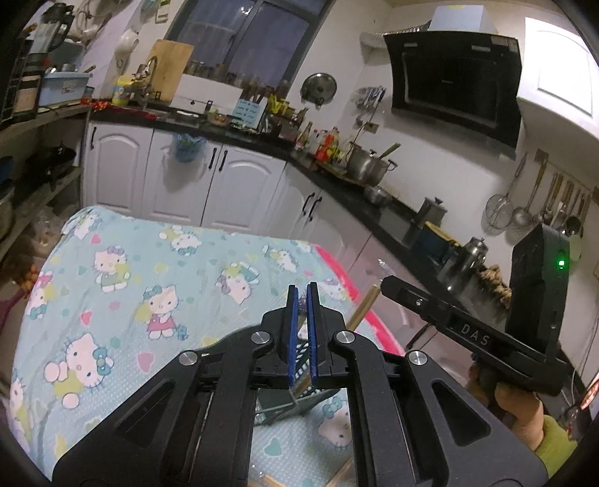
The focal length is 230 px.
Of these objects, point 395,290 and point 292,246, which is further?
point 292,246

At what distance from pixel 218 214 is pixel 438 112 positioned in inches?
56.83

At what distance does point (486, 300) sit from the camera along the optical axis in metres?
0.544

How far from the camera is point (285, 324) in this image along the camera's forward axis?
0.287 ft

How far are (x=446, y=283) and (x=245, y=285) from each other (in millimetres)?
511

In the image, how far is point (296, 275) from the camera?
0.592 metres

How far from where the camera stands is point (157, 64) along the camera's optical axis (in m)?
0.997

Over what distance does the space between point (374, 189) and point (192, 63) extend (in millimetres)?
1579

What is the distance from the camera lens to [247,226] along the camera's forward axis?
1515mm

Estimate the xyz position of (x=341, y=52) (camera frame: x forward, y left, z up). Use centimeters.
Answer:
(148.8, -36.1, 160.4)

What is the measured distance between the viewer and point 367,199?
3.110 ft

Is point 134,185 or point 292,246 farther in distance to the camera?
point 134,185

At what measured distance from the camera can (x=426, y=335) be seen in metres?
0.523

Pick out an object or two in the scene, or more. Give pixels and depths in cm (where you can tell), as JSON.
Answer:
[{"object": "Hello Kitty tablecloth", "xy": [142, 285], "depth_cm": 35.4}, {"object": "wooden chopstick-like stick", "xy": [361, 311], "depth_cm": 18.3}, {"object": "dark wire utensil basket", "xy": [303, 398]}]

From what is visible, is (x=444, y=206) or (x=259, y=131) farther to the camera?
(x=259, y=131)

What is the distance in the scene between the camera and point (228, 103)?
1457 mm

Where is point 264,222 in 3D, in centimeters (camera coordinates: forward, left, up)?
(152.6, 23.0, 11.0)

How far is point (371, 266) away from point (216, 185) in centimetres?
98.4
